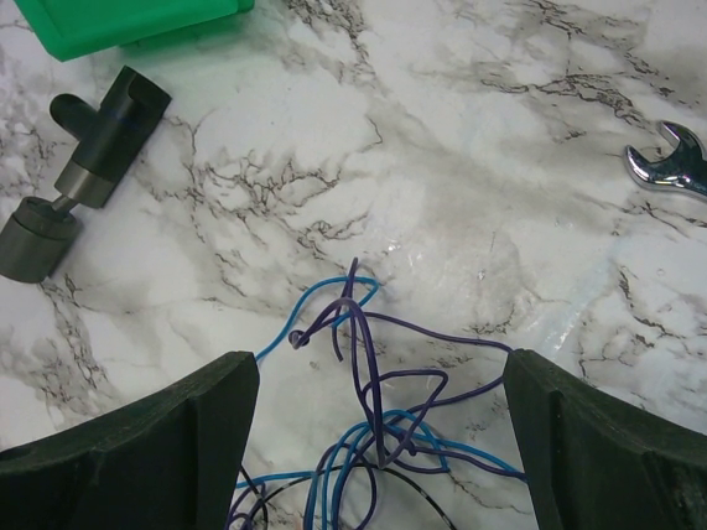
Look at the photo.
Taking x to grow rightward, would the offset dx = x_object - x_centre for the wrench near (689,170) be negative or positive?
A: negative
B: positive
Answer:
B
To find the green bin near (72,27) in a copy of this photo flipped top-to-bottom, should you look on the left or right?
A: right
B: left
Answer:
B
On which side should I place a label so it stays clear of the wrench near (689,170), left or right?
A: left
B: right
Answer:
A
